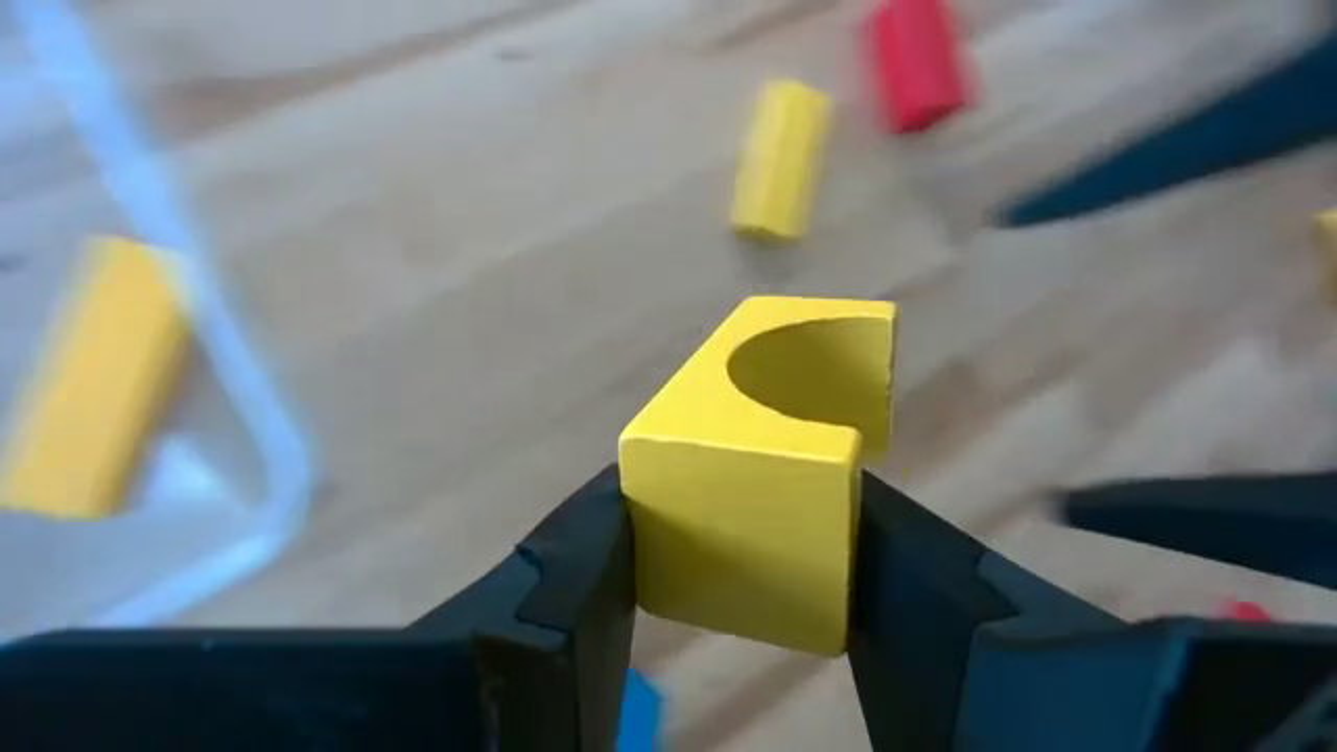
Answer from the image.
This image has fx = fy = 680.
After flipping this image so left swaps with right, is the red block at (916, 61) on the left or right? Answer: Left
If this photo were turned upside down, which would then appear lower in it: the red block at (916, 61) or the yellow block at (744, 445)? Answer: The red block
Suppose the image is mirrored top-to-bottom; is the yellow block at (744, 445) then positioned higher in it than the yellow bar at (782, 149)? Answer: Yes
